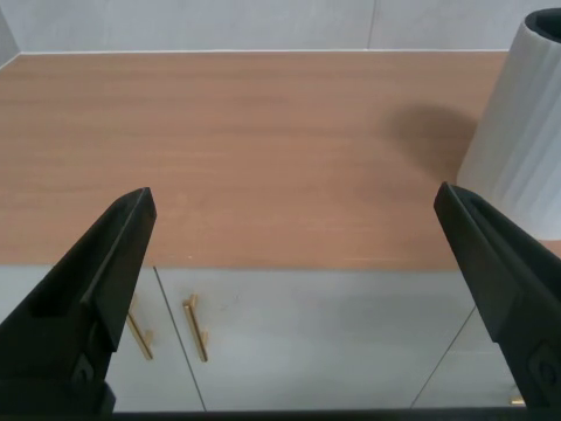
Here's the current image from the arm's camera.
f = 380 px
Report the depth value at pixel 282,234. (in m) No need to be exact. Answer in a sentence. -> In this image, the depth of pixel 282,234 is roughly 0.42 m.
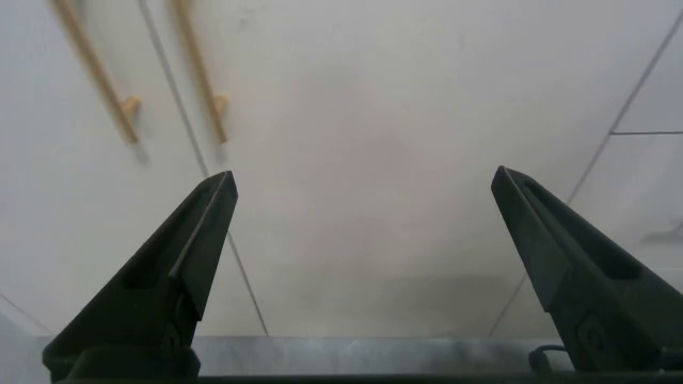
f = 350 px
Report the depth value at pixel 195,129. (in m) No need to be exact. Answer in a sentence. -> In this image, the depth of pixel 195,129 is roughly 0.30 m.
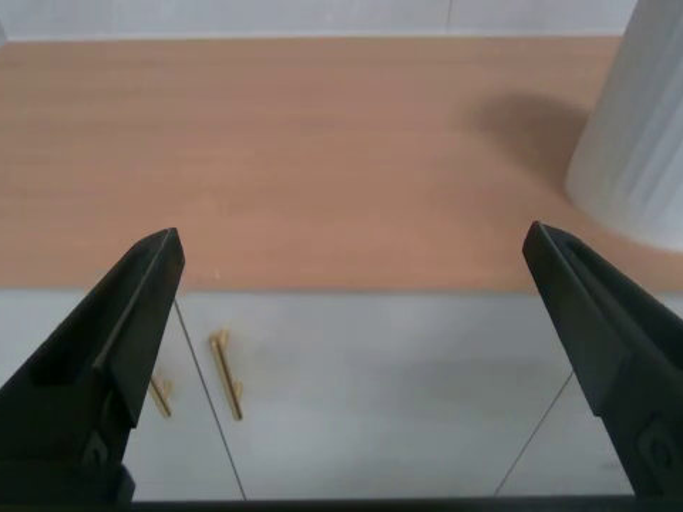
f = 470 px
Report the depth value at pixel 279,226. (in m) No need to be exact. Answer in a sentence. -> In this image, the depth of pixel 279,226 is roughly 0.41 m.
